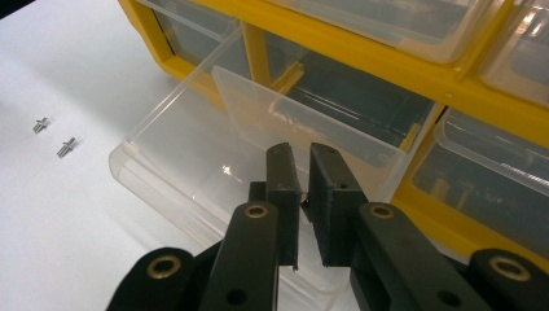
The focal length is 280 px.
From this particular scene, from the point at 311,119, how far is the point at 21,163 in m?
0.286

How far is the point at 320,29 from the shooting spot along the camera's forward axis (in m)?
0.140

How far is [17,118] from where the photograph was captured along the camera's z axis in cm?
29.6

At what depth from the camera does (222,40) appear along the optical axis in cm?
18.3

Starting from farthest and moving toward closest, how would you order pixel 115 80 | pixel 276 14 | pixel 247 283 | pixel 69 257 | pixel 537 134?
pixel 115 80 > pixel 69 257 > pixel 276 14 > pixel 537 134 > pixel 247 283

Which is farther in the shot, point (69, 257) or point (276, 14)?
point (69, 257)

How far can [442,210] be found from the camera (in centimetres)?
18.3

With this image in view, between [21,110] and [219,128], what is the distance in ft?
0.741

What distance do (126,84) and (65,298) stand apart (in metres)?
0.210

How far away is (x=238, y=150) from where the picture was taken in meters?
0.250

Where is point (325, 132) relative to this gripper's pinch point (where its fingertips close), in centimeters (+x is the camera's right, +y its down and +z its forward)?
(1.8, -1.8, 3.4)

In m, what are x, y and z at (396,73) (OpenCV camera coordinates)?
(0.055, -0.037, 0.126)

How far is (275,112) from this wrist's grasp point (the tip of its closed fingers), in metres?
0.059

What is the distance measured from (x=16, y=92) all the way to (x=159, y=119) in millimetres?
292

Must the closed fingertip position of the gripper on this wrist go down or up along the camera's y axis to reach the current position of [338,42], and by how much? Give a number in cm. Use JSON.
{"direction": "up", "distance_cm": 6.1}

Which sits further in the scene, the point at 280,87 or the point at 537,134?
the point at 280,87

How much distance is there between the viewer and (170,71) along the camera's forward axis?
28.5 centimetres

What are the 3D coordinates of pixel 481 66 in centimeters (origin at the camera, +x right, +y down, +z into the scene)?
(8.1, -3.4, 10.9)

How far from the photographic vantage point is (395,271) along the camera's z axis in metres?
0.053

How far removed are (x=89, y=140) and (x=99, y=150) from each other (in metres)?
0.018

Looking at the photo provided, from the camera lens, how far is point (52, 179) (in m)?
0.253

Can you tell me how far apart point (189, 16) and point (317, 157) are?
0.158 meters

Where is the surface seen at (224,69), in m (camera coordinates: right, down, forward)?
(-0.028, -0.049, 0.160)

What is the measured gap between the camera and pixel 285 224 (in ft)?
0.265

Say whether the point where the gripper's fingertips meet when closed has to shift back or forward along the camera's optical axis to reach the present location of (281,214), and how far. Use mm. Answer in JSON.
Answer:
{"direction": "back", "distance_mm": 32}

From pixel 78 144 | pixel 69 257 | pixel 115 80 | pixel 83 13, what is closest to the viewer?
pixel 69 257

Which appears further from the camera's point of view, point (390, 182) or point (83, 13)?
point (83, 13)
